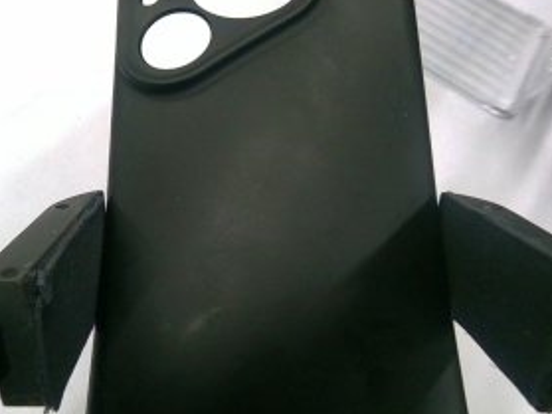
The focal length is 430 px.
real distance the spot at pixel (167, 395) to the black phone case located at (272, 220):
1.5 inches
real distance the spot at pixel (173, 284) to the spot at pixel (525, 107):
9.8 inches
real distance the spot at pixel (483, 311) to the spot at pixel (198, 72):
2.8 inches
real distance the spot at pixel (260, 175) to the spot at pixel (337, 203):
0.6 inches
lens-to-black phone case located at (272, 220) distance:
3.4 inches
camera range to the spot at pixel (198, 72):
3.6 inches
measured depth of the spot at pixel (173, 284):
3.2 inches
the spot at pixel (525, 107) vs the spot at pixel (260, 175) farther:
the spot at pixel (525, 107)
